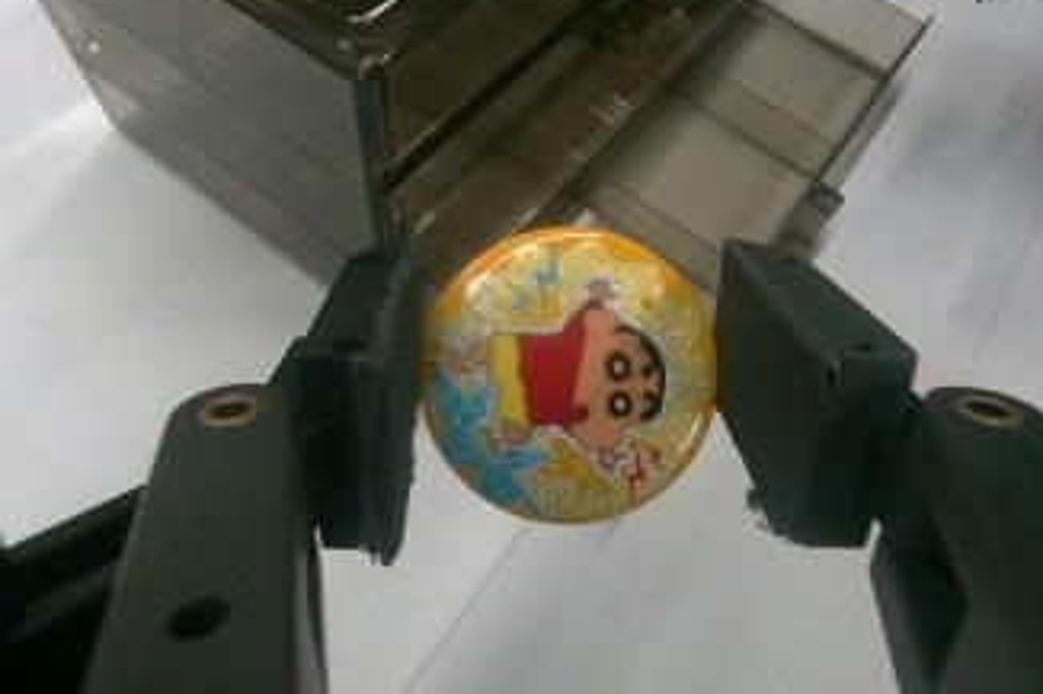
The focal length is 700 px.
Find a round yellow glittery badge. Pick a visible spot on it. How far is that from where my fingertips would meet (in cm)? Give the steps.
Where the fingertips would meet: at (555, 331), depth ≈ 10.8 cm
Round yellow glittery badge: at (567, 337), depth ≈ 9.1 cm
Ahead = object depth - fingertip depth = 9.1 - 10.8 = -1.7 cm
Right of the fingertips ≈ 0.1 cm
Down from the fingertips ≈ 0.1 cm
Distance = sqrt(ahead^2 + right^2 + down^2) = sqrt((-1.7)^2 + 0.1^2 + 0.1^2) = 1.7 cm
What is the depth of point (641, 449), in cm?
9.2
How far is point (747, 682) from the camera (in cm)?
18.7
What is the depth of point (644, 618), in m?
0.192
